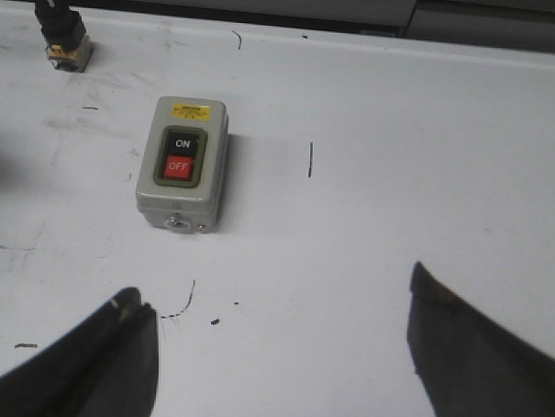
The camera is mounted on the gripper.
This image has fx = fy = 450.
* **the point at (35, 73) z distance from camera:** 42.6 cm
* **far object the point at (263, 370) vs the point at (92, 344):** The point at (263, 370)
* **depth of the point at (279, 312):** 33.7 cm
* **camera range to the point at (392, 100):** 44.0 cm
